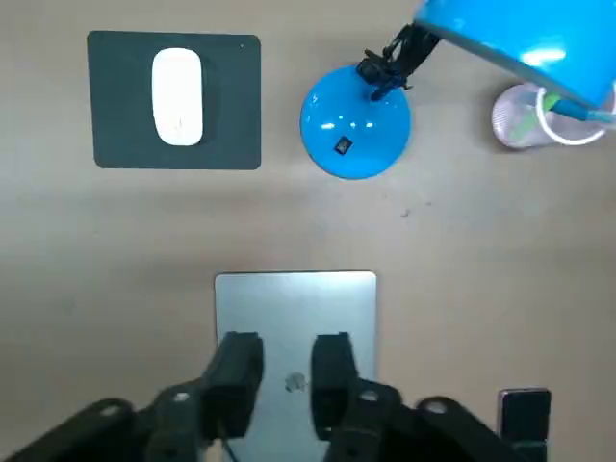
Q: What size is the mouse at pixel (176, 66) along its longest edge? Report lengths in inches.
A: Looks like 4.3 inches.
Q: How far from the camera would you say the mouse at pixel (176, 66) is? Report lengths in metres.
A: 0.428 metres or so.
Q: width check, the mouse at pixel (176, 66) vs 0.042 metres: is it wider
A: yes
